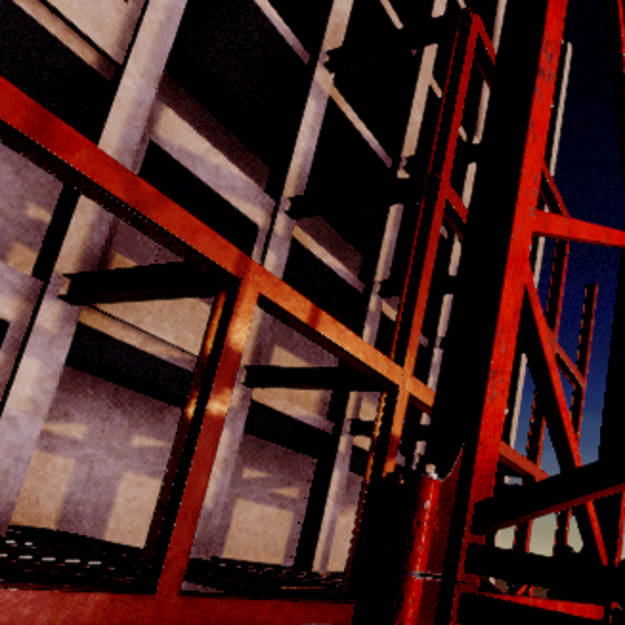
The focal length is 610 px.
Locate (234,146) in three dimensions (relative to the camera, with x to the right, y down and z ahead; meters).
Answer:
(-2.09, -4.63, 19.20)

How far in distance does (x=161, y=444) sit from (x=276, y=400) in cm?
407

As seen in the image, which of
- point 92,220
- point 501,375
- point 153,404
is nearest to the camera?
point 501,375

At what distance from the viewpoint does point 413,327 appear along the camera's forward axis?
10935 millimetres

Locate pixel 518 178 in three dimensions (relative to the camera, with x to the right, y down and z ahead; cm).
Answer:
(70, -44, 206)

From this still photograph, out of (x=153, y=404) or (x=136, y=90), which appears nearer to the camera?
(x=136, y=90)

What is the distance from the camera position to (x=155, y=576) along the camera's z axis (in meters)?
6.74

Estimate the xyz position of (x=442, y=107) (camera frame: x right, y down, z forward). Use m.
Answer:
(2.71, -4.05, 12.86)

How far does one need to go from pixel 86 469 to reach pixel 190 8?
1064 cm

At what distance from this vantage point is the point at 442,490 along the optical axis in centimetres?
169

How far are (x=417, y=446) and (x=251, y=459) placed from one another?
5.17 metres

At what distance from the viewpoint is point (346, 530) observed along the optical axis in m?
22.5

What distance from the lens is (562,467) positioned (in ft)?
9.20

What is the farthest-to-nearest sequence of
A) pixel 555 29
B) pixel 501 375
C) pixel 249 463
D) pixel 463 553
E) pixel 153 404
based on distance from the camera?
pixel 249 463 → pixel 153 404 → pixel 555 29 → pixel 501 375 → pixel 463 553

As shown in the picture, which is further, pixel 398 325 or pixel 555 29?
pixel 398 325

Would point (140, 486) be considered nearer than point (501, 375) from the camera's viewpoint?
No

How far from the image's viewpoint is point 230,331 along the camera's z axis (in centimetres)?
752

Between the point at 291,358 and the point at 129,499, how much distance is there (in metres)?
7.06

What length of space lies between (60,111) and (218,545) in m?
11.6

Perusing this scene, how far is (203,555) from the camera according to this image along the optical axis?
11.9 metres

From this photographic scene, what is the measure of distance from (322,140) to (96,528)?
11772mm

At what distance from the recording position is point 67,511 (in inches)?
567

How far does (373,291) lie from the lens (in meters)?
17.0
